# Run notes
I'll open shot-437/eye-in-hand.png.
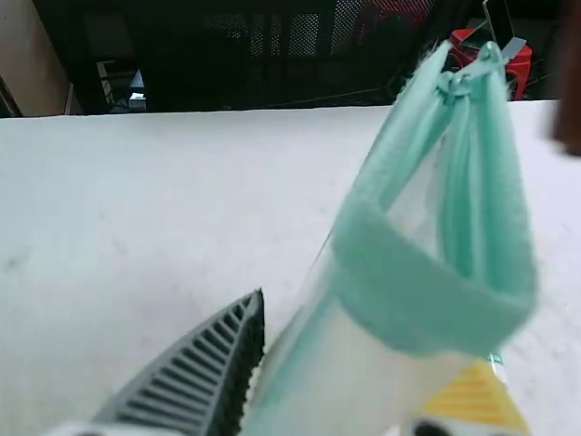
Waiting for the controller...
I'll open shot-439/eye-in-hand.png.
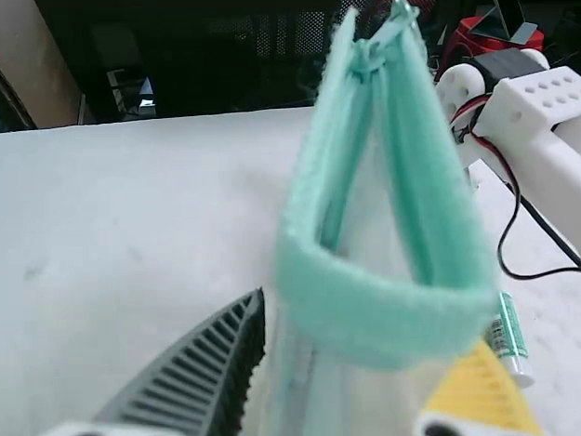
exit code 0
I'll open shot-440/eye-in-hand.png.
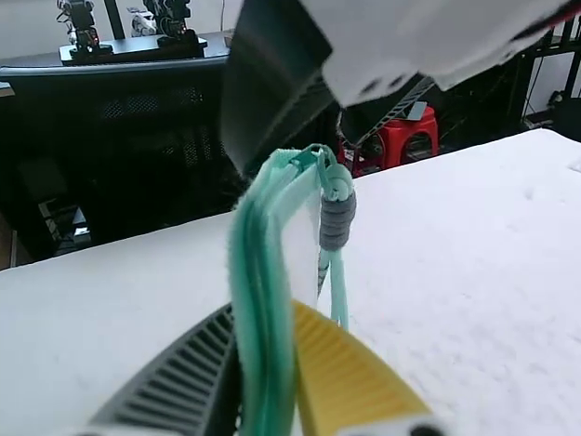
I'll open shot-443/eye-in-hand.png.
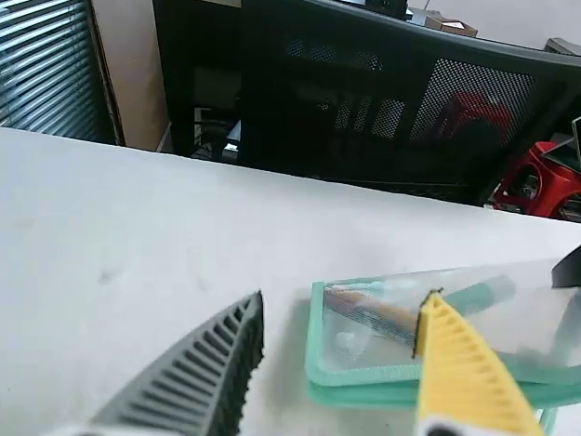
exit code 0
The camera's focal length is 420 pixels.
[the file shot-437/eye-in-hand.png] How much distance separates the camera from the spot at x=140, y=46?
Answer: 57.9 cm
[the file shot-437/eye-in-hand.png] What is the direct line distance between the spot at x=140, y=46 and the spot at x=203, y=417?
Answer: 60.0 cm
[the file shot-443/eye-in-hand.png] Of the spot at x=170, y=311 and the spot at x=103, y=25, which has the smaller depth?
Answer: the spot at x=170, y=311
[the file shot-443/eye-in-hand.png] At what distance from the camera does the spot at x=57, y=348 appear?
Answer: 28.6 cm
